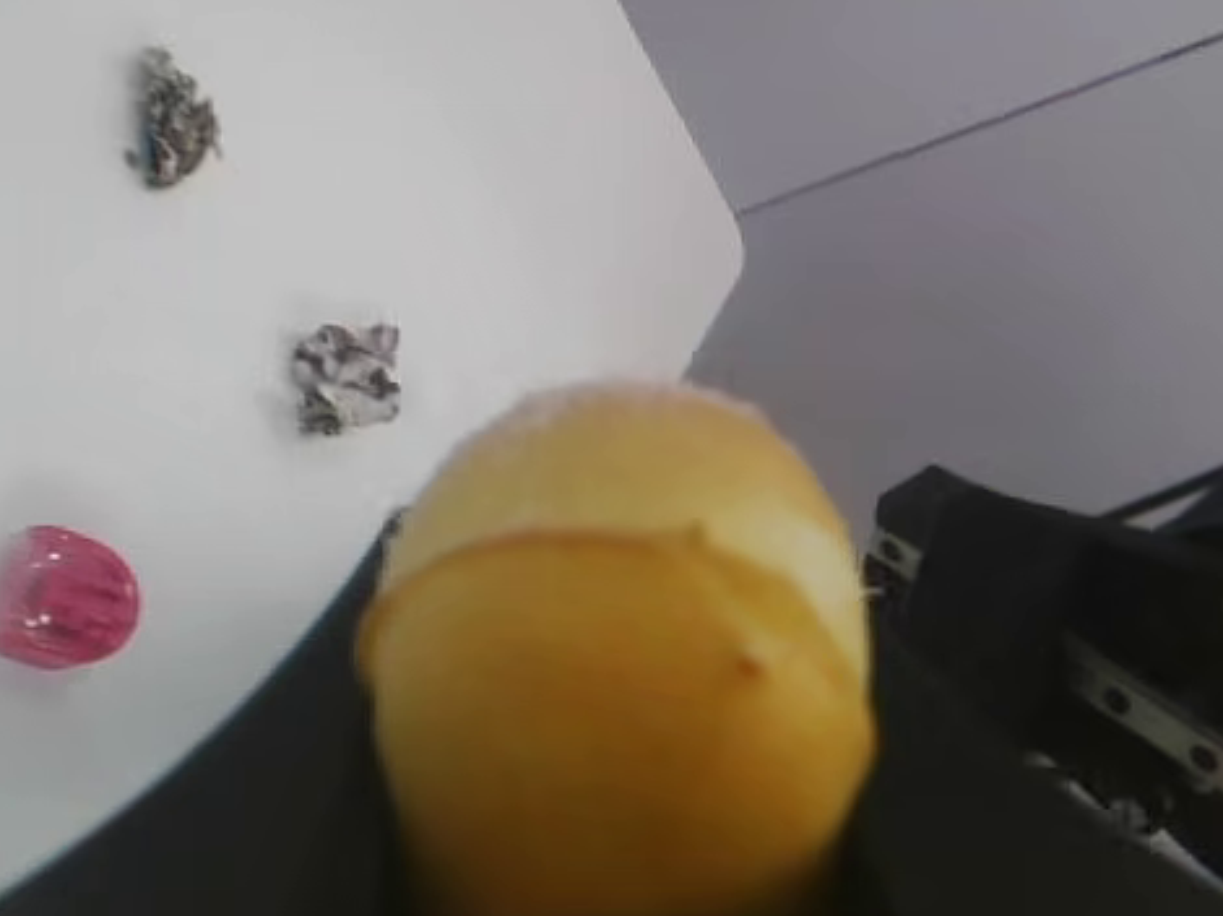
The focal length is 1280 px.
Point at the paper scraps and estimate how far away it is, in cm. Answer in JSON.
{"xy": [349, 378], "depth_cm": 49.0}
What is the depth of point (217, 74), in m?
0.497
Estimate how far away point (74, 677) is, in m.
0.380
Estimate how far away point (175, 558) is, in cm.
41.9
